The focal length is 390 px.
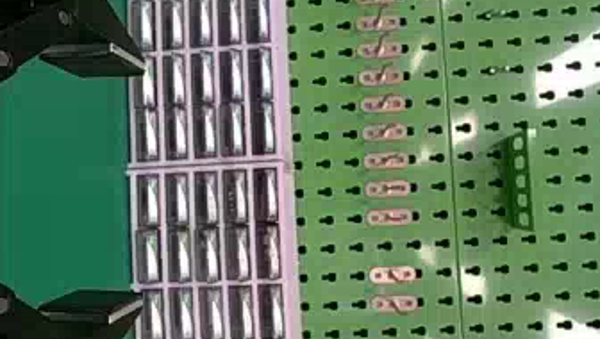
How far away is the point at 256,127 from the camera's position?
0.542 m

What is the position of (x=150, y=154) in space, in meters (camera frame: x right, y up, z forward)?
(-0.208, 0.021, 0.548)

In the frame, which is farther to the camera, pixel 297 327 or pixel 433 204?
pixel 433 204

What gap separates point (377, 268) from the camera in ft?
2.139

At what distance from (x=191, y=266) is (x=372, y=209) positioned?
31.1 cm

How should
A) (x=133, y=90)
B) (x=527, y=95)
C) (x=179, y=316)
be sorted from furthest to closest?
(x=527, y=95)
(x=133, y=90)
(x=179, y=316)

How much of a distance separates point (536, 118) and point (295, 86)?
0.417 metres

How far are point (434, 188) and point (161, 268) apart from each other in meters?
0.462

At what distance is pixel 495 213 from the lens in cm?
65.0

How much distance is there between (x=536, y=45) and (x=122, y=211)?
0.683 metres

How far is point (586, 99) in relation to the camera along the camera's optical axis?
24.83 inches

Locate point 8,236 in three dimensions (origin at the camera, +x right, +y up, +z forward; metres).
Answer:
(-0.260, -0.060, 0.349)

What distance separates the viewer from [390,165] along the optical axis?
66.8cm

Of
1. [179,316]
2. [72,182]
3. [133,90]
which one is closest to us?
[72,182]

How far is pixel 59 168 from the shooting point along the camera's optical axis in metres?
0.422

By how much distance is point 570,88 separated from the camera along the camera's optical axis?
2.071ft

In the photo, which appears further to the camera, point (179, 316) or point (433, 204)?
point (433, 204)

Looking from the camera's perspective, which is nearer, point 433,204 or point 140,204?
point 140,204

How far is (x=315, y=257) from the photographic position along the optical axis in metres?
0.665

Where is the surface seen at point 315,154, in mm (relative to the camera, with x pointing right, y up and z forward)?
(27, 26, 683)

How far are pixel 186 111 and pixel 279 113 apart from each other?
13.2cm

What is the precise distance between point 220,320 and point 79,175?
0.831 feet

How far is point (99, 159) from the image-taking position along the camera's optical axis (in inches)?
19.31
